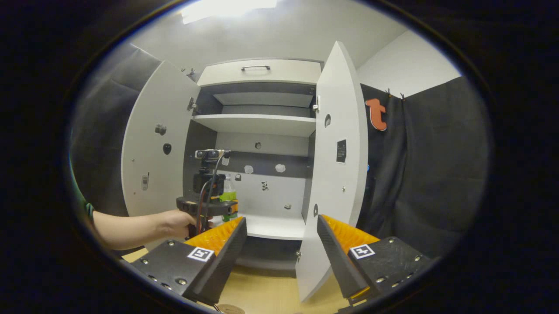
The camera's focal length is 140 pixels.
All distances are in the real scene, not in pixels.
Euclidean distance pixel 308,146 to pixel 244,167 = 34.9 cm
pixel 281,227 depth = 52.2 cm
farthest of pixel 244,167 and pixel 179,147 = pixel 244,167
